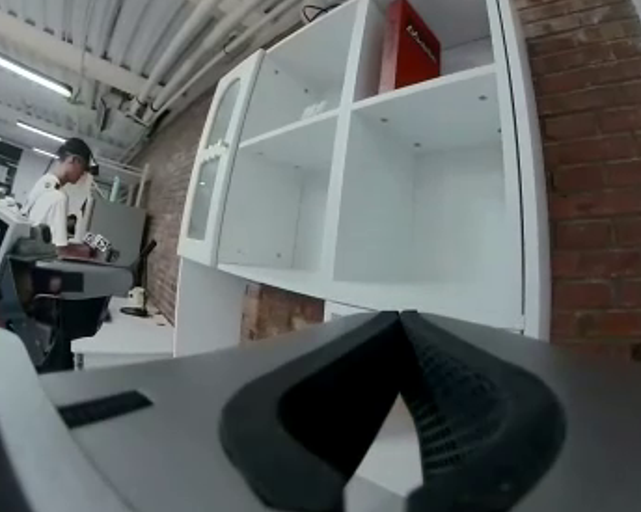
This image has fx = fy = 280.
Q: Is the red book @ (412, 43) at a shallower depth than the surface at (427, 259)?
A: yes
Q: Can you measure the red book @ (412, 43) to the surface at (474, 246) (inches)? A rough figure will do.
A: 17 inches
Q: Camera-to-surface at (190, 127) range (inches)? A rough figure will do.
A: 88 inches
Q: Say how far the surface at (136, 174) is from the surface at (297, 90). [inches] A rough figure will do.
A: 126 inches
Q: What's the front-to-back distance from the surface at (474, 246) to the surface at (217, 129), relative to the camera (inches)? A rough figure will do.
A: 15 inches
